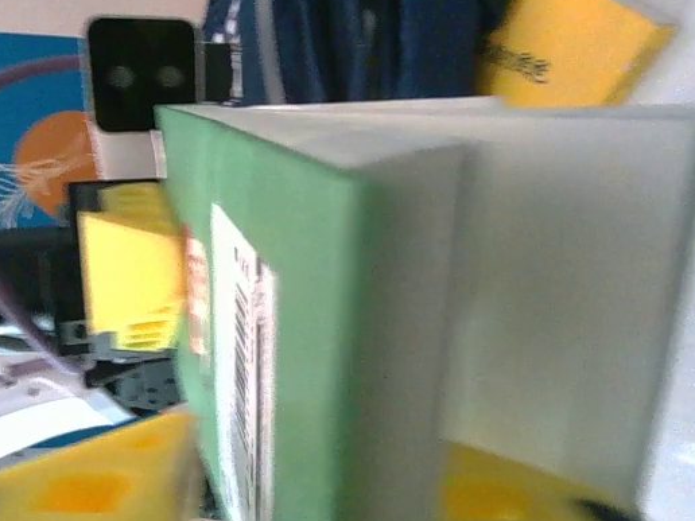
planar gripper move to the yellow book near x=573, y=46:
13.1 centimetres right, 4.8 centimetres up
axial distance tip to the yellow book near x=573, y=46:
18.2 centimetres
